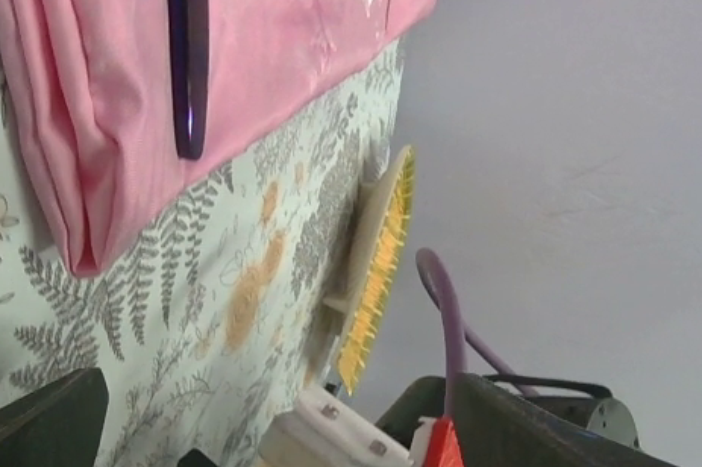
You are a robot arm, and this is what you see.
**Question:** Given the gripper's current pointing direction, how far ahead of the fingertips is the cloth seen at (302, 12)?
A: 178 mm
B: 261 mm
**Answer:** A: 178 mm

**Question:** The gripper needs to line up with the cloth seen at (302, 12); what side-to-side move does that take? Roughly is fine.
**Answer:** right by 9 mm

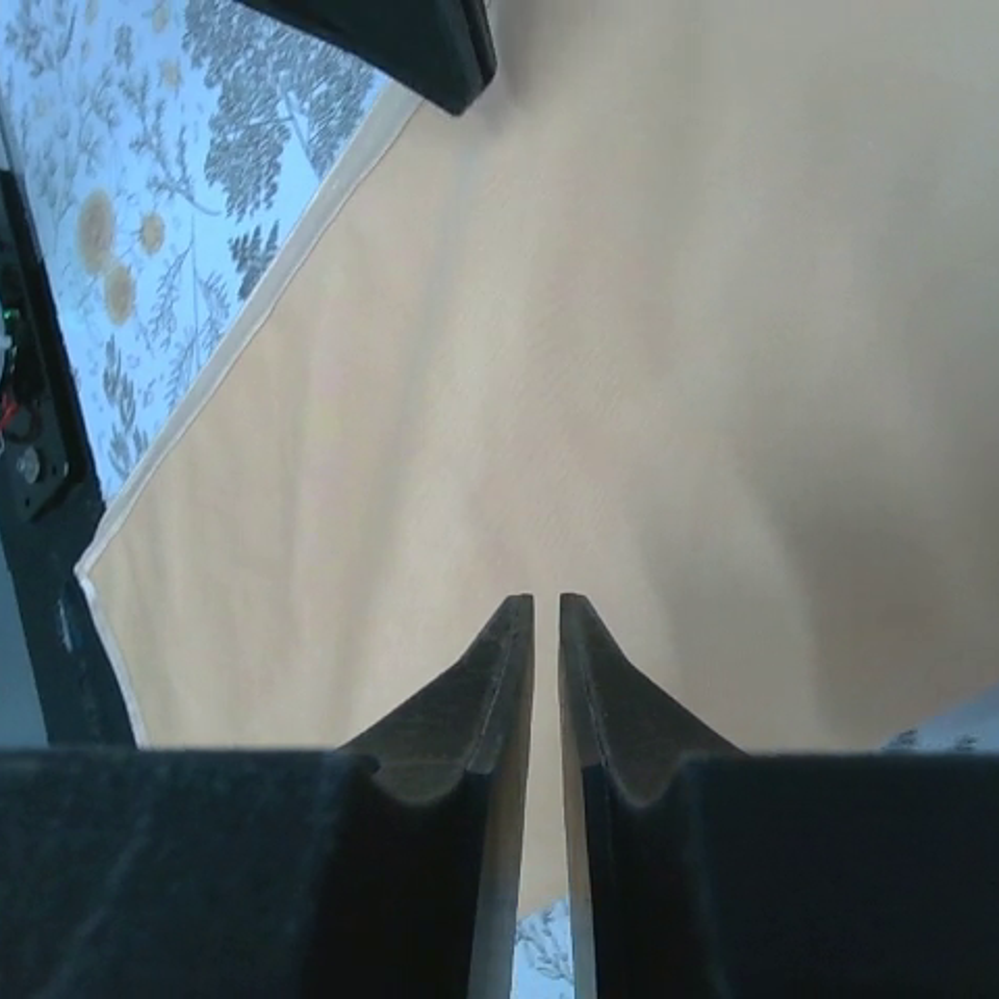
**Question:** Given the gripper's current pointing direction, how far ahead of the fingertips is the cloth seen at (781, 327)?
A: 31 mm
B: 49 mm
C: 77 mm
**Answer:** C: 77 mm

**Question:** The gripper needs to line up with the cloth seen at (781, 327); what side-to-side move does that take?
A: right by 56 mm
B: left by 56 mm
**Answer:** A: right by 56 mm

